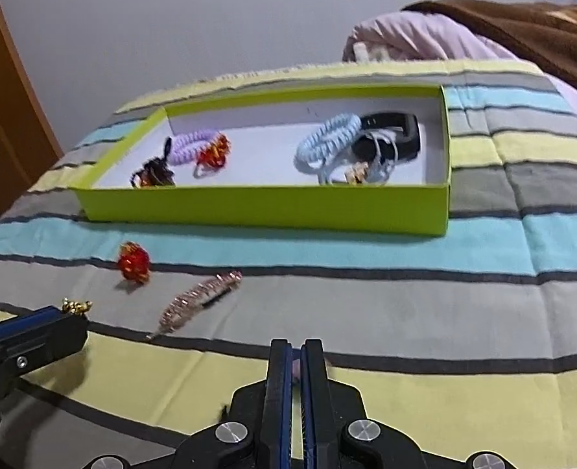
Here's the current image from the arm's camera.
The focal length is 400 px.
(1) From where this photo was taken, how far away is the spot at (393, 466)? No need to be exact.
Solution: Looks like 6 centimetres.
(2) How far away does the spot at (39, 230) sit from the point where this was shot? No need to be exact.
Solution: Around 32 centimetres.
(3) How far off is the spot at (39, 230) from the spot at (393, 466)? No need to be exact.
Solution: About 36 centimetres.
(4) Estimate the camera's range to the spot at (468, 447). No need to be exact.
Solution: About 13 centimetres.
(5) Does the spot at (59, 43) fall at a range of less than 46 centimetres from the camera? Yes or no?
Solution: no
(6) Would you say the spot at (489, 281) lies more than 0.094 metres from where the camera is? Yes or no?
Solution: yes
